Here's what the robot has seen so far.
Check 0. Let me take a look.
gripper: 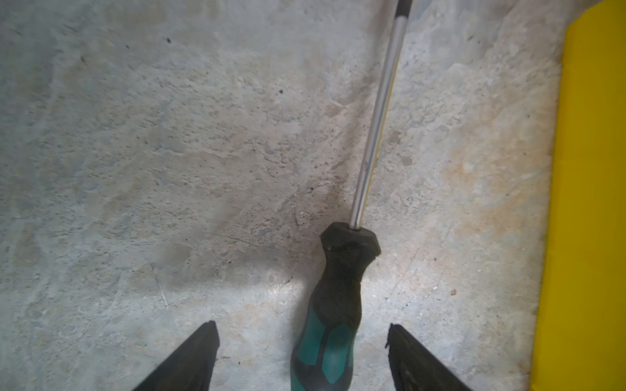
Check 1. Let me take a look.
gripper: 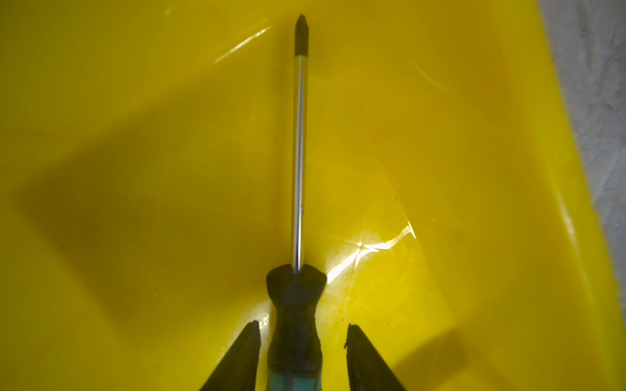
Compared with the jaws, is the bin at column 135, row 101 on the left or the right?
Left
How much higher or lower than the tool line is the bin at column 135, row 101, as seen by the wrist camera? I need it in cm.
Up by 8.1 cm
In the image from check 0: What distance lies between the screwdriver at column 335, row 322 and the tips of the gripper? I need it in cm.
1.7 cm
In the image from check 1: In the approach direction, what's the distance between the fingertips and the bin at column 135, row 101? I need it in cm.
4.1 cm
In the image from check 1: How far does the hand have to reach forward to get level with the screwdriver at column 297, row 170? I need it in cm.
3.5 cm
